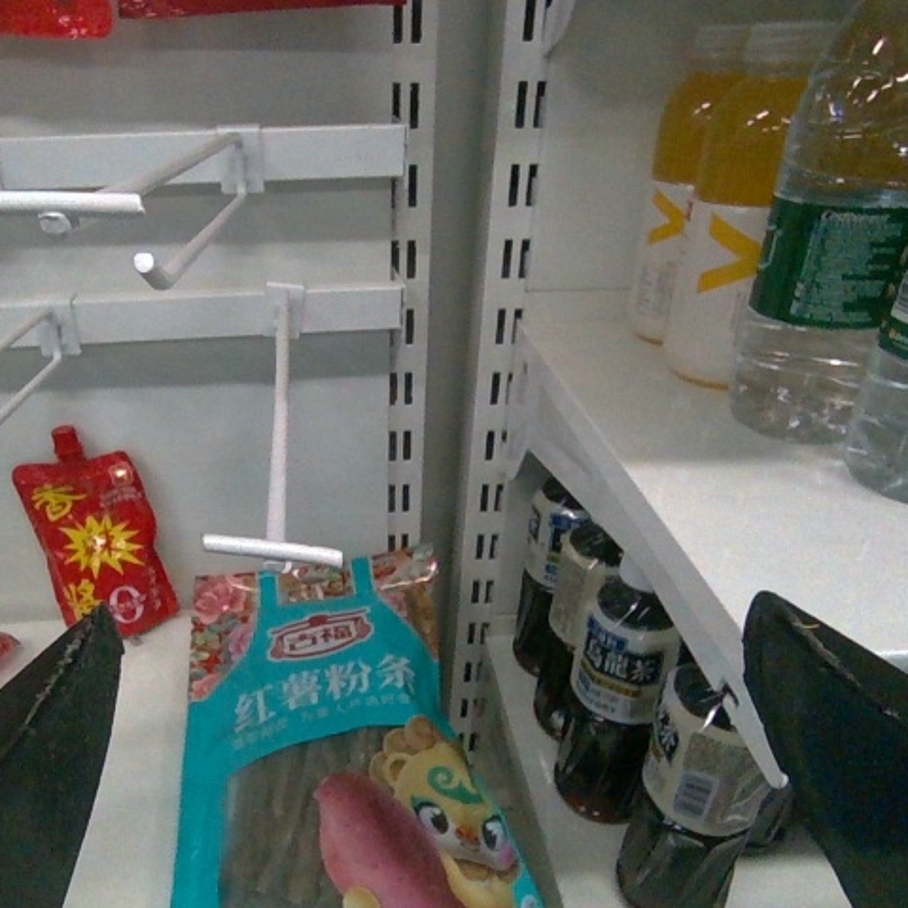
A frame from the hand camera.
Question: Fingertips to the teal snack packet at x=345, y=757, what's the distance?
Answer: 372mm

